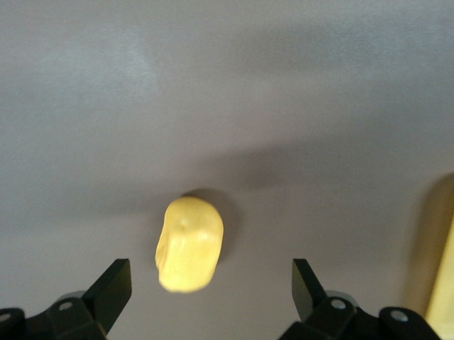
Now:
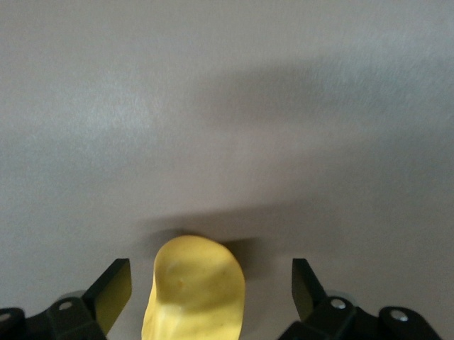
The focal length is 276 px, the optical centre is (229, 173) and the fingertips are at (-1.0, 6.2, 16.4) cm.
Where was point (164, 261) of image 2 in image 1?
[171, 221]
